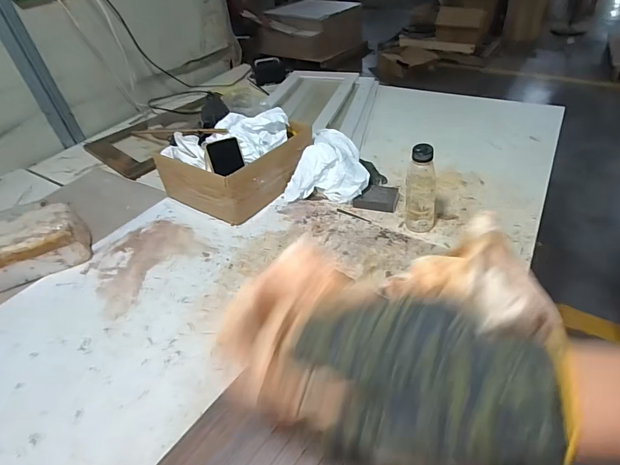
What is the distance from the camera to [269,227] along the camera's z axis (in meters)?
0.87

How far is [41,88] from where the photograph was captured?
117.6cm

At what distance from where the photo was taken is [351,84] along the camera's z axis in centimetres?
146.0

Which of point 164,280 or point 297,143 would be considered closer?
point 164,280

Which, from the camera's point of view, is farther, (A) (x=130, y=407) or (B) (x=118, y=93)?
(B) (x=118, y=93)

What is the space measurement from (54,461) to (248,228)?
0.51m

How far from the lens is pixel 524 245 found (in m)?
0.74

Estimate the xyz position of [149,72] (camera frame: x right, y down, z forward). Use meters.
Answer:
(-0.610, -0.616, 1.447)

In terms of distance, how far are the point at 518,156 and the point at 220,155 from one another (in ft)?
2.66

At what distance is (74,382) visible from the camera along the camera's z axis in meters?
0.64

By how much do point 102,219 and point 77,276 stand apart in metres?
0.20

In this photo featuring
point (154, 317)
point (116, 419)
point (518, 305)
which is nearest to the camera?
point (518, 305)

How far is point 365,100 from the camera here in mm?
1351

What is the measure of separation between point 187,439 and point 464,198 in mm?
815

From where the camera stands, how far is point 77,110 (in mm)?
1280

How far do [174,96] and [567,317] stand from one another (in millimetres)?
1939

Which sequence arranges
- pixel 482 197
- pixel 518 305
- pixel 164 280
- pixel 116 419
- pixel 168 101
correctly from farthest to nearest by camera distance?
pixel 168 101 > pixel 482 197 > pixel 164 280 > pixel 116 419 > pixel 518 305

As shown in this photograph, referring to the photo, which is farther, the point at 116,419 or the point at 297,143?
the point at 297,143

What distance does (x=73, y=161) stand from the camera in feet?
4.07

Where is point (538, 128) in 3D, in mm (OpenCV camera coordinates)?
(712, -325, 1103)

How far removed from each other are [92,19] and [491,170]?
4.299 ft

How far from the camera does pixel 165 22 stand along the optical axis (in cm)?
144.1

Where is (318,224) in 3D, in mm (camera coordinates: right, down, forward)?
(22, -18, 853)
